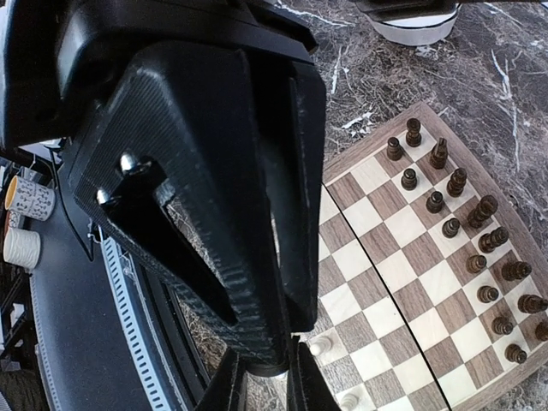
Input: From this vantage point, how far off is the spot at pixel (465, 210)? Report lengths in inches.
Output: 8.9 in
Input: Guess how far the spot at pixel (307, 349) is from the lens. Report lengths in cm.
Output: 8.3 cm
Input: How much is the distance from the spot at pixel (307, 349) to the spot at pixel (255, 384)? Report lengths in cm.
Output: 2.2 cm
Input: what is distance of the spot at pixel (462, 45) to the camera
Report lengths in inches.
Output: 11.2 in
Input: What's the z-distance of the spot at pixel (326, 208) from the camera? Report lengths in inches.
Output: 11.3 in
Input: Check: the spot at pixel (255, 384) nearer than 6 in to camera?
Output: yes
